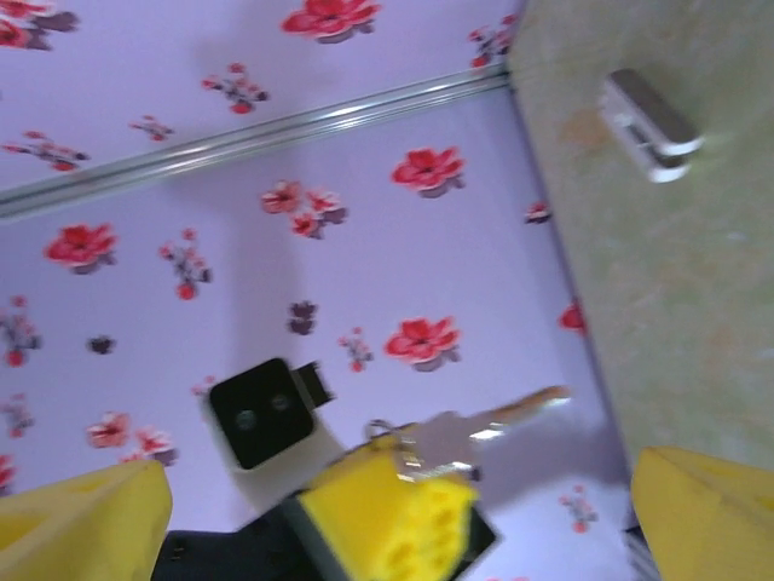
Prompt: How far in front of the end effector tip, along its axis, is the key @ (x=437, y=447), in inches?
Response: 1.9 in

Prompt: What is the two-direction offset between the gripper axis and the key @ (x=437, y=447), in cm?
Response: right by 1.3 cm and down by 3.7 cm

